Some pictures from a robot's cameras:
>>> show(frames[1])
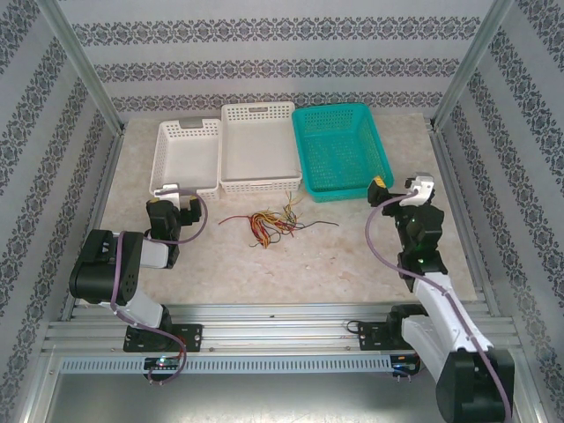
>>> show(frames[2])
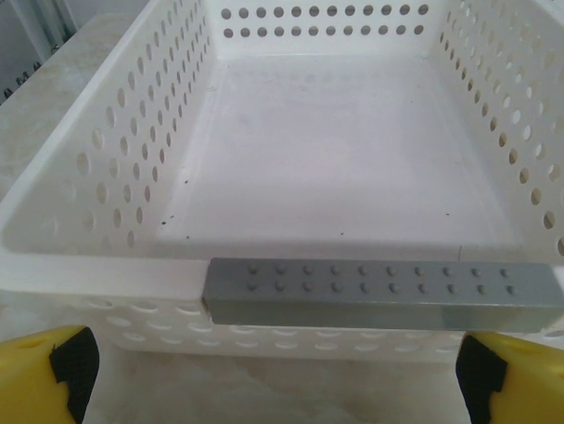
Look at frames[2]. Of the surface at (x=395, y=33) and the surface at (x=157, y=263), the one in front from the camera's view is the surface at (x=157, y=263).
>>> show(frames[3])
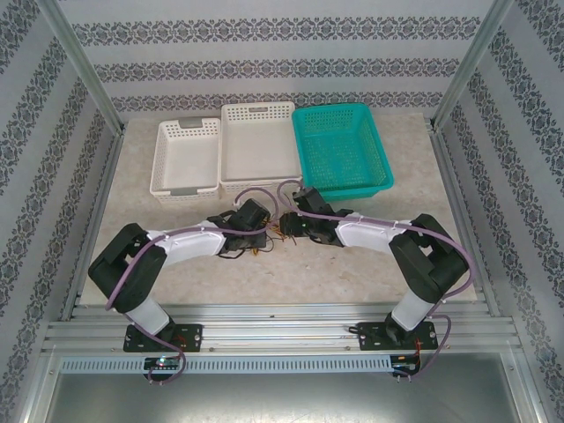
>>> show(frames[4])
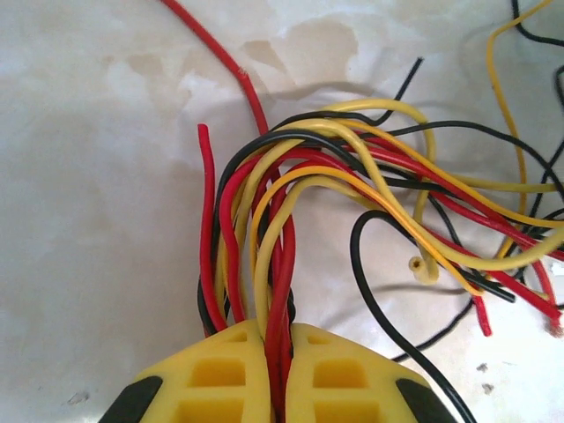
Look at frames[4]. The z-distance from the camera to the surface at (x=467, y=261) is 3.8 in.
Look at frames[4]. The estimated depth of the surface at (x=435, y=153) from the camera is 4.9 in.
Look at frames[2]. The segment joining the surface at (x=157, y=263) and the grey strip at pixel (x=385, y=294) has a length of 2.1 in.
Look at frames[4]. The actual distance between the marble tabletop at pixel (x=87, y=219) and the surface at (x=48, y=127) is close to 1.1 in.
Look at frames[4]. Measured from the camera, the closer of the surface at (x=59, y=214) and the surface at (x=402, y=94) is the surface at (x=59, y=214).
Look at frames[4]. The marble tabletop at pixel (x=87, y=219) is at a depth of 4.0 in.
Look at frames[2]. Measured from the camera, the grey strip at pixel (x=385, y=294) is 3.3 in away.
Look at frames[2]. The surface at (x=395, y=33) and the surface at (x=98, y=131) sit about 10.3 in from each other.
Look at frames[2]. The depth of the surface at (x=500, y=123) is 8.4 in.
